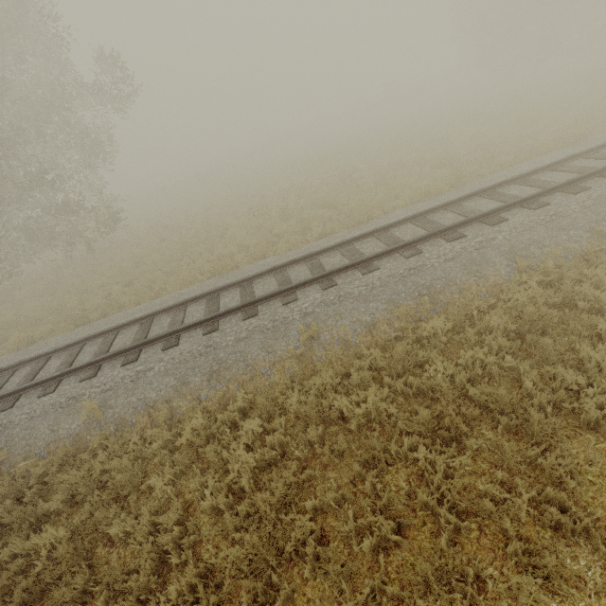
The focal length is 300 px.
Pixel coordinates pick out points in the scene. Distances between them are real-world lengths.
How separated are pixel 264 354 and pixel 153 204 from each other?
3356 centimetres

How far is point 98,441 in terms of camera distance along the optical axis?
612cm

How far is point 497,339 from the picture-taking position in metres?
5.64

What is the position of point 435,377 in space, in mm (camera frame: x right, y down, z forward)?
(2219, 1249, 5090)

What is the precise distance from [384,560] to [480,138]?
61.2ft

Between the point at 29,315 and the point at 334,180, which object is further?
the point at 334,180

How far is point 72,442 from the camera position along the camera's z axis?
634 centimetres

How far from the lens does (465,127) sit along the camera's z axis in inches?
787

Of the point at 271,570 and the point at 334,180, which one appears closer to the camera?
the point at 271,570

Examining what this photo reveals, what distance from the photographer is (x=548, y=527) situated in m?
3.47

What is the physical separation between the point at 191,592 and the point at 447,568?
3.14m

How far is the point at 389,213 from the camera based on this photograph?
37.5ft

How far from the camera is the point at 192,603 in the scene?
3.76 meters

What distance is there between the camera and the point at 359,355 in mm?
6414

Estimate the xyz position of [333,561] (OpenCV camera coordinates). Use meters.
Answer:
(0.39, 3.25, 3.80)

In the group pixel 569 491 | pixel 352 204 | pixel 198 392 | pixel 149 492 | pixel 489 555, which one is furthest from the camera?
pixel 352 204

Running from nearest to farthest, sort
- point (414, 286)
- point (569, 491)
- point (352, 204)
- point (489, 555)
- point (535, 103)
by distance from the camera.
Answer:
1. point (489, 555)
2. point (569, 491)
3. point (414, 286)
4. point (352, 204)
5. point (535, 103)

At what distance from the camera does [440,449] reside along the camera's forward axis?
437 cm

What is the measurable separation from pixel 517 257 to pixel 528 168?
669 cm

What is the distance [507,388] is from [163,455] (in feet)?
19.9

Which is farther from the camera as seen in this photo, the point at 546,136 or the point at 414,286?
the point at 546,136

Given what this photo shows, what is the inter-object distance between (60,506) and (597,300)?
1030 cm

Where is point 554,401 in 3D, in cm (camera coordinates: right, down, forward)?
(368, 144, 444)
